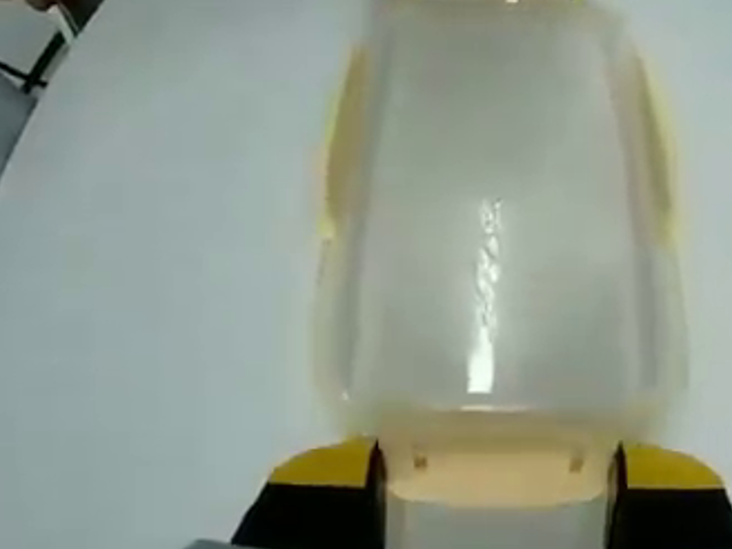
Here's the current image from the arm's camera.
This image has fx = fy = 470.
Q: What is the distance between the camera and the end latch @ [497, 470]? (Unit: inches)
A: Approximately 4 inches
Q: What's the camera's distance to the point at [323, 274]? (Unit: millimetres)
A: Approximately 155 millimetres
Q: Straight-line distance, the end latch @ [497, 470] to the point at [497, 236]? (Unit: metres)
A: Approximately 0.07 metres
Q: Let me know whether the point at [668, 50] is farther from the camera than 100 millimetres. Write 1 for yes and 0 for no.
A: 1
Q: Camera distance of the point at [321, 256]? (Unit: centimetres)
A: Approximately 16 centimetres
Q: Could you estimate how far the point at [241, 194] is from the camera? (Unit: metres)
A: Approximately 0.17 metres
